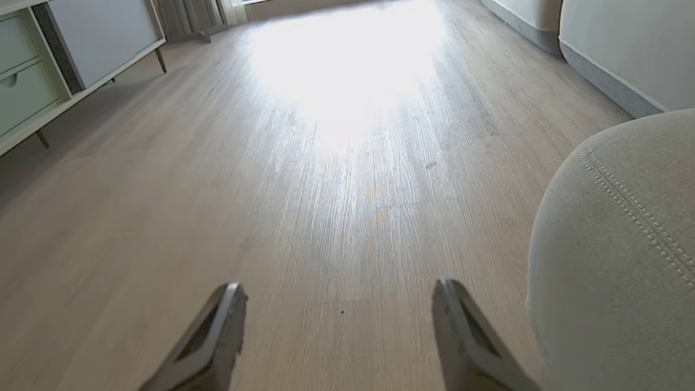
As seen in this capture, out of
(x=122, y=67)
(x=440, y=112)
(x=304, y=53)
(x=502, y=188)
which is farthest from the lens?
(x=304, y=53)

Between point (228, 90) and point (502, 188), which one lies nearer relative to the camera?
point (502, 188)

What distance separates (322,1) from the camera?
3.487m

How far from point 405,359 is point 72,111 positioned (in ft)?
7.303

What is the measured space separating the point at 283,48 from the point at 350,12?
2.344 feet

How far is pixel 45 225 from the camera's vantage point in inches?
49.73

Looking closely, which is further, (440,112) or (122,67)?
(122,67)

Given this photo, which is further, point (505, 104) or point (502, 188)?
point (505, 104)

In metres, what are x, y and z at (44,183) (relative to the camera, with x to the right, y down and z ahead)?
(-1.000, -0.039, 1.522)

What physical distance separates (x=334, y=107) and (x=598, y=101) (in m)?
0.815

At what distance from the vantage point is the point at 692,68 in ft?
2.944

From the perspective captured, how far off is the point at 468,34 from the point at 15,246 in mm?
1932

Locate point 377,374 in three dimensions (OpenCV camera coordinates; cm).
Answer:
(4.3, 26.1, 67.8)

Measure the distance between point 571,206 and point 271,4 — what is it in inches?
135.19

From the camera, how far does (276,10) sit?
3.499 metres

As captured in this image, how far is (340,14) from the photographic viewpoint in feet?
10.138

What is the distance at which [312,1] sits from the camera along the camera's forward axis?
3.489m

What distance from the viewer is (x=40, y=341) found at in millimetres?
858

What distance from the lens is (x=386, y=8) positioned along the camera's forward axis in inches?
119.96

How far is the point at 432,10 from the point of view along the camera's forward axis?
2.759 meters

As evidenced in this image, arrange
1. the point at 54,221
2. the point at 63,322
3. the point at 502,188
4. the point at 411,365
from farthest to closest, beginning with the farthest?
the point at 54,221 → the point at 502,188 → the point at 63,322 → the point at 411,365

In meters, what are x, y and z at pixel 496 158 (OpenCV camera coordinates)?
(0.361, -0.088, 1.167)

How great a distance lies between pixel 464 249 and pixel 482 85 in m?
0.871
